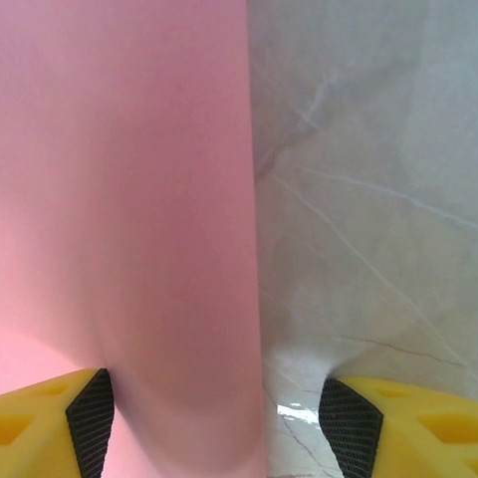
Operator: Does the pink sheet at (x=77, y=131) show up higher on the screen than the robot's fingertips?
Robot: yes
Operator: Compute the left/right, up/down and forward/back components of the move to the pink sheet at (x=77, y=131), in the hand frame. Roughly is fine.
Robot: left by 3 centimetres / up by 6 centimetres / forward by 0 centimetres
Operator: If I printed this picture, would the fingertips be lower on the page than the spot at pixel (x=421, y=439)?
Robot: no
